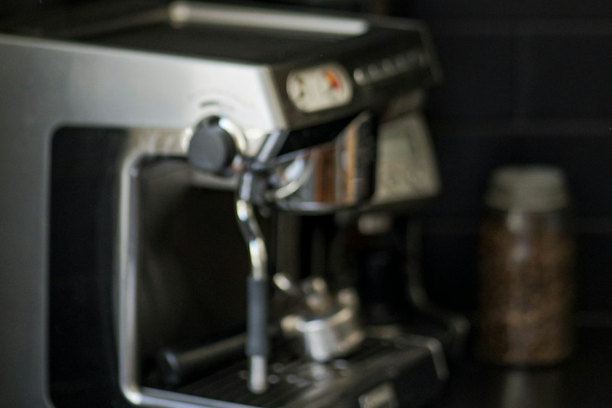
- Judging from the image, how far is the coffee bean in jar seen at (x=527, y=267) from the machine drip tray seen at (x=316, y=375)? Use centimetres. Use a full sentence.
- Measured point to point, the coffee bean in jar seen at (x=527, y=267) and the machine drip tray seen at (x=316, y=375) are 25.0 centimetres apart.
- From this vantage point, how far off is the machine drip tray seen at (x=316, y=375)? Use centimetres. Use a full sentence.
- From the lens, the machine drip tray seen at (x=316, y=375) is about 156.1 centimetres away.
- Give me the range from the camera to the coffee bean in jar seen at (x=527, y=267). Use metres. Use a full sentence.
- The coffee bean in jar seen at (x=527, y=267) appears at a camera distance of 1.720 metres.
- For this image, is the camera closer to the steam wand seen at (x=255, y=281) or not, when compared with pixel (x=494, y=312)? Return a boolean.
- True
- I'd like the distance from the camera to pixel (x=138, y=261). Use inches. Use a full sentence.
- Pixel (x=138, y=261) sits 60.0 inches from the camera.
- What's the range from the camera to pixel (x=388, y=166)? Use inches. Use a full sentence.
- The depth of pixel (x=388, y=166) is 66.5 inches.
